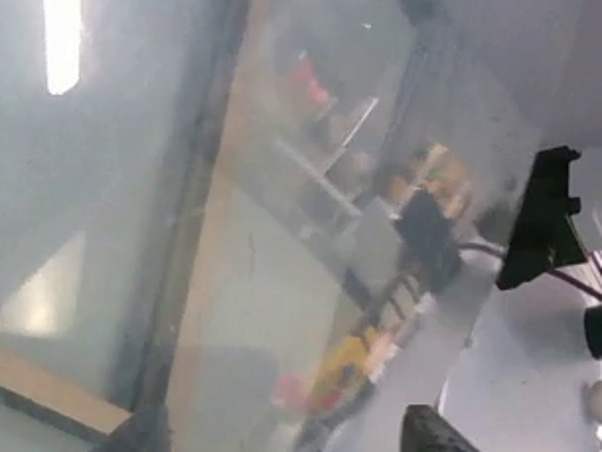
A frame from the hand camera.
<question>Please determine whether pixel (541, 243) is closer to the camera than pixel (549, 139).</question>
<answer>Yes</answer>
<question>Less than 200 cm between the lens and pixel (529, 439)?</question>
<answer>Yes</answer>
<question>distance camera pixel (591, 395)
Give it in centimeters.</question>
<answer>105.3 cm</answer>
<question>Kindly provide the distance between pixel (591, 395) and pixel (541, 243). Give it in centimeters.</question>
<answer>50.5 cm</answer>
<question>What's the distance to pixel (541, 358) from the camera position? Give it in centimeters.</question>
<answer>94.0 cm</answer>
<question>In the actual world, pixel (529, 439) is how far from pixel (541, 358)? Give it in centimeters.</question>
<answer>11.0 cm</answer>
